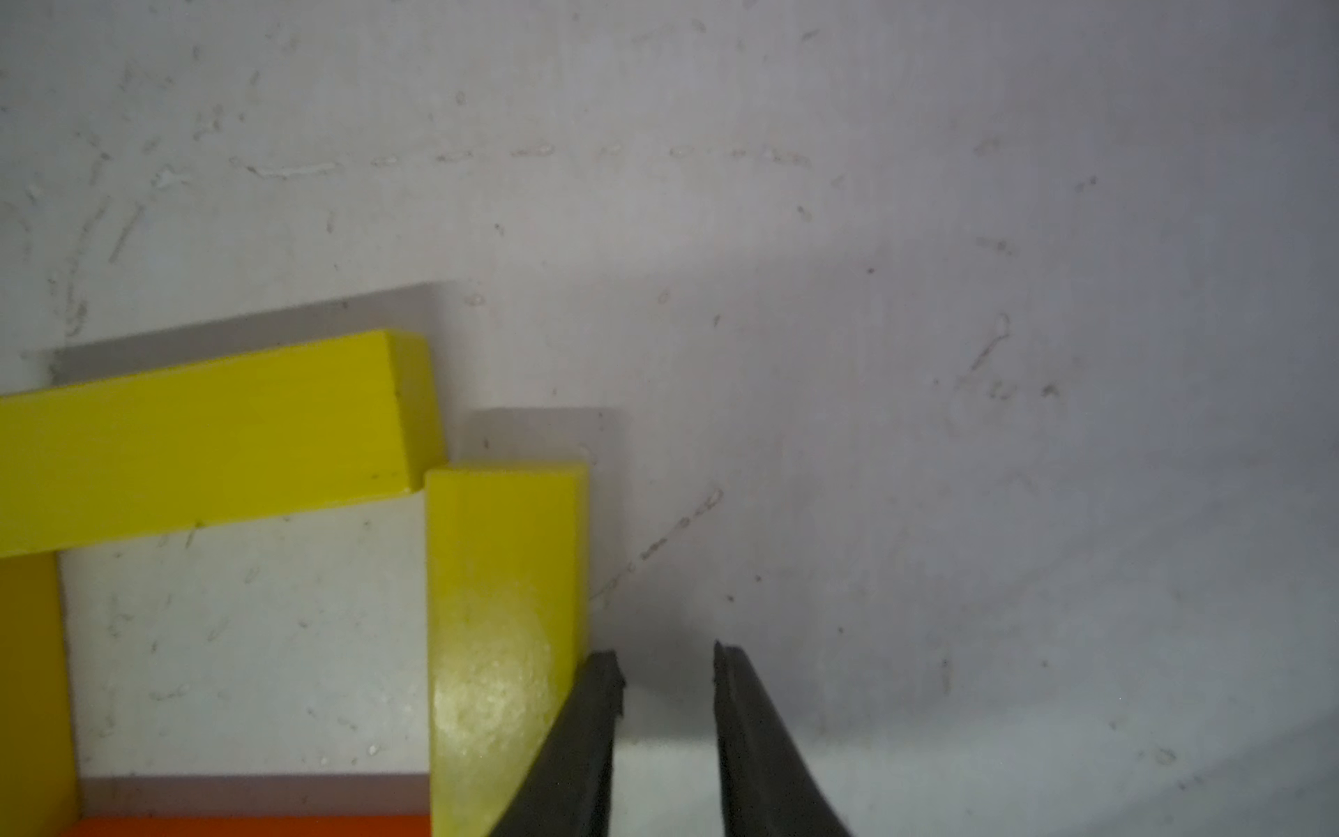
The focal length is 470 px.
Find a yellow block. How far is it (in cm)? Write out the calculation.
Position in the image: (504, 515)
Endpoints: (429, 652), (585, 650)
Span in the image = √((585 - 429)² + (652 - 650)²) = 156 px
Physical span ≈ 2.9 cm
Depth = focal length · physical span / span in the image = 470 · 2.9 / 156 = 8.7 cm
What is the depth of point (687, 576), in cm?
10.1
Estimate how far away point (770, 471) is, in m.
0.10
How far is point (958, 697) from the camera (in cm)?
10.0
